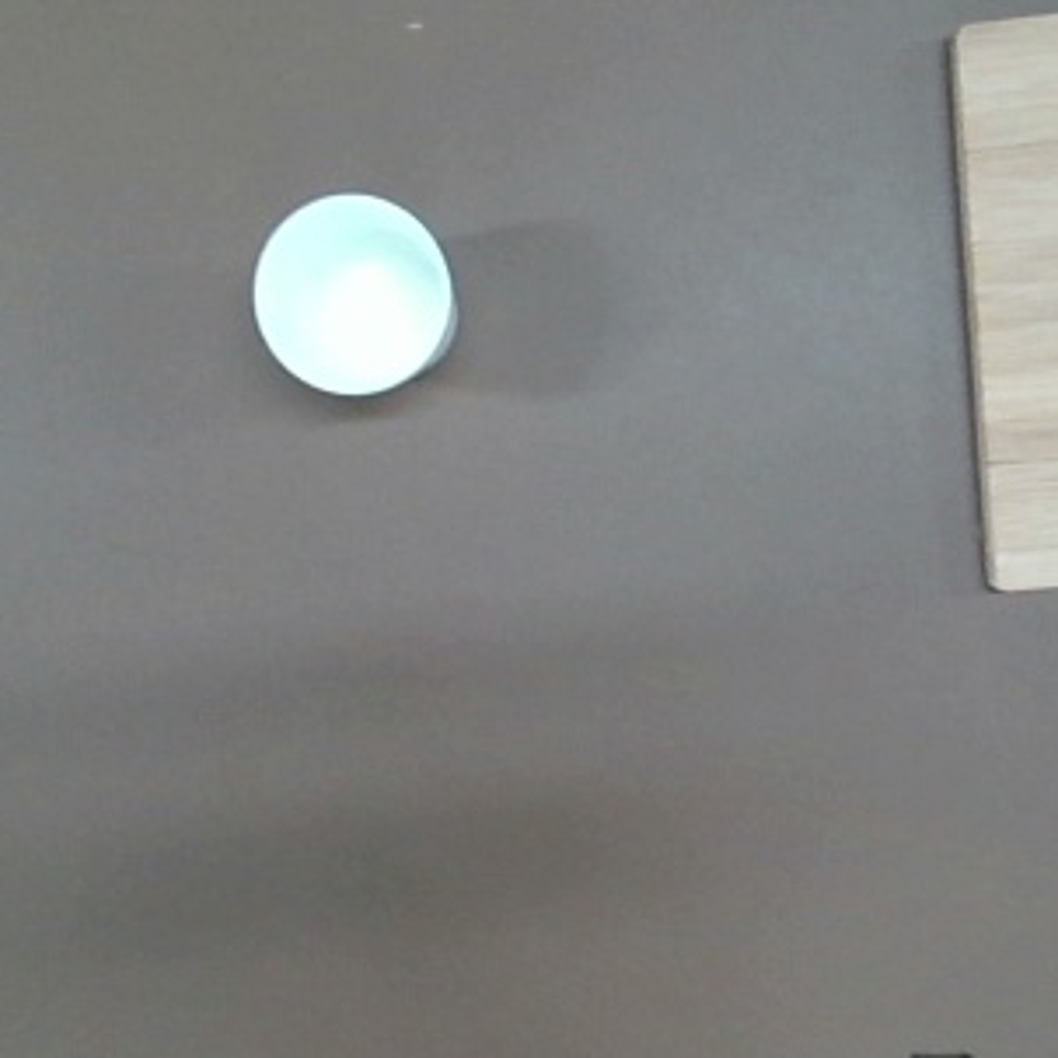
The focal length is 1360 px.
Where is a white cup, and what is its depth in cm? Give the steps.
Position in the image: (354, 281)
Edges: (333, 195), (372, 394)
Span in the image = √((372 − 333)² + (394 − 195)²) = 203 px
Physical span ≈ 7.7 cm
Depth = focal length × physical span / span in the image = 1360 × 7.7 / 203 = 51.6 cm
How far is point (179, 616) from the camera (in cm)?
62.5
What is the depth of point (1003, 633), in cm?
59.7
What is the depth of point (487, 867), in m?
0.627
